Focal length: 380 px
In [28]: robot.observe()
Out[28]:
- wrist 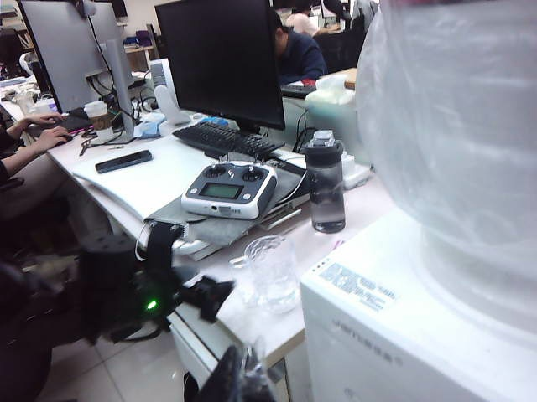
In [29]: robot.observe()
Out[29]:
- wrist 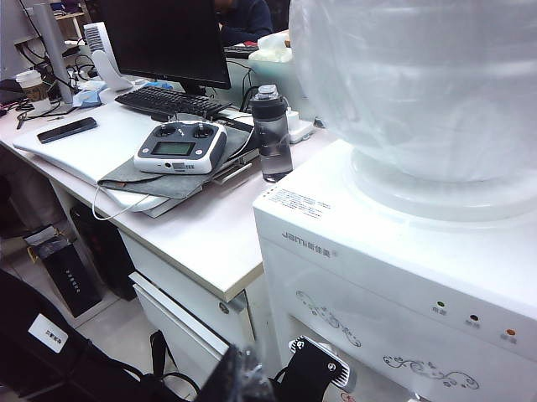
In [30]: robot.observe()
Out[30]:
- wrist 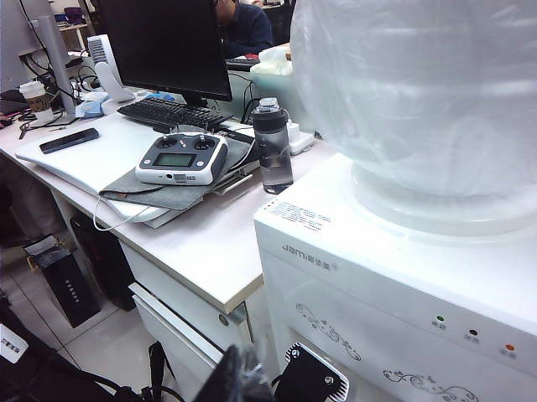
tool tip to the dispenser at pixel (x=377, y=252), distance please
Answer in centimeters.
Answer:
approx. 25.6cm
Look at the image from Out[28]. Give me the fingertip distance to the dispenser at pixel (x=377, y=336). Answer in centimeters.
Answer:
approx. 22.0cm
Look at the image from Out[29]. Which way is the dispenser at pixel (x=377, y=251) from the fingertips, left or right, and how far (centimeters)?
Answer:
9.2cm right
